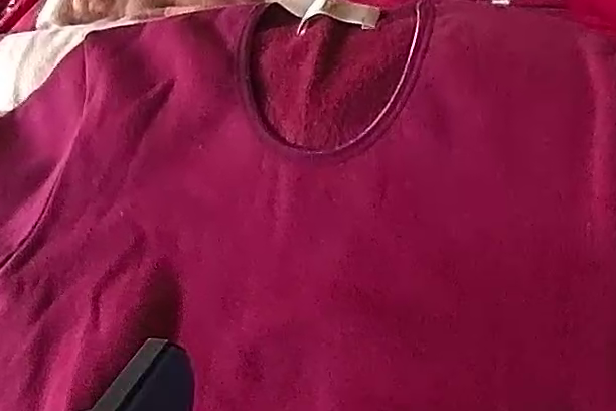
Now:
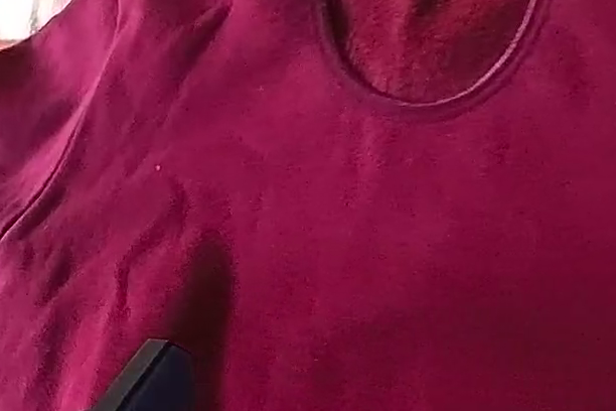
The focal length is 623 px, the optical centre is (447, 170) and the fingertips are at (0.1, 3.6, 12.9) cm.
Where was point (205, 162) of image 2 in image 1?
[159, 207]
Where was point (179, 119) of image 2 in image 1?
[138, 173]
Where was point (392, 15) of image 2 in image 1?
[299, 82]
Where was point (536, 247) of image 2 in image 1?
[415, 261]
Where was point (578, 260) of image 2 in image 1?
[445, 268]
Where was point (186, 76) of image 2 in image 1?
[142, 138]
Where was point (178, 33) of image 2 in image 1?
[135, 104]
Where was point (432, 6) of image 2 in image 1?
[329, 72]
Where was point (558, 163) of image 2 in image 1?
[427, 192]
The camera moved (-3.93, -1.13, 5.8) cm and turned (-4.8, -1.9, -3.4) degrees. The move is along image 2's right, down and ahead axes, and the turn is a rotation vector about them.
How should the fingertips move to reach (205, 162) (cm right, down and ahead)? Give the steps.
Same point in image 1: (159, 207)
Lens distortion: too large to triangulate
Depth ≈ 24.9 cm
Right of the camera ≈ -10.2 cm
Down from the camera ≈ -0.3 cm
From the fingertips = (right, down, depth) - fingertips = (-10.2, -0.3, 24.9) - (0.1, 3.6, 12.9) = (-10.3, -3.9, 12.0) cm
Between the fingers? no
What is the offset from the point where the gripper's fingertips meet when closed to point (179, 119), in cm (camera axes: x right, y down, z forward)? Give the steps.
Same point in image 1: (138, 173)
Lens distortion: too large to triangulate
Depth ≈ 25.7 cm
Right of the camera ≈ -11.9 cm
Down from the camera ≈ -2.2 cm
From the fingertips = (right, down, depth) - fingertips = (-11.9, -2.2, 25.7) - (0.1, 3.6, 12.9) = (-12.0, -5.8, 12.8) cm
Between the fingers? no
